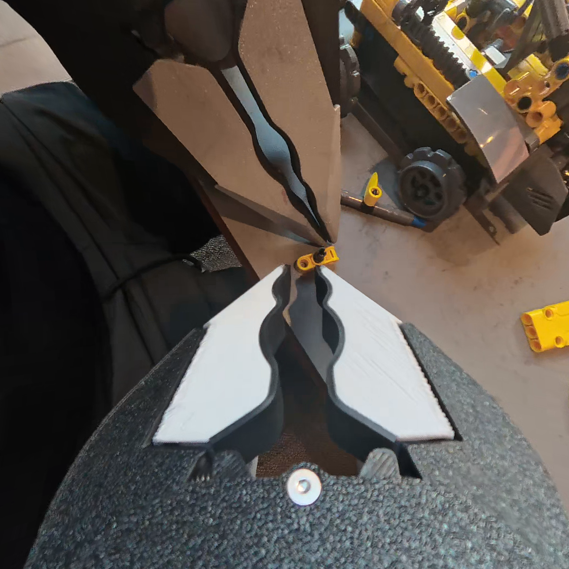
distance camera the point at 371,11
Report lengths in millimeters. About 150 mm.
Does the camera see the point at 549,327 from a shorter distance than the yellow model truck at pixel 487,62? No.
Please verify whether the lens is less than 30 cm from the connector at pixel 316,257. Yes.
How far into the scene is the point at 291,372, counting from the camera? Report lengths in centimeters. About 15.4 cm.
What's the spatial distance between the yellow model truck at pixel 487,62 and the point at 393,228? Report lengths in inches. About 3.3 in.
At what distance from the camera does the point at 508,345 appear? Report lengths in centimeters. About 16.0 cm.
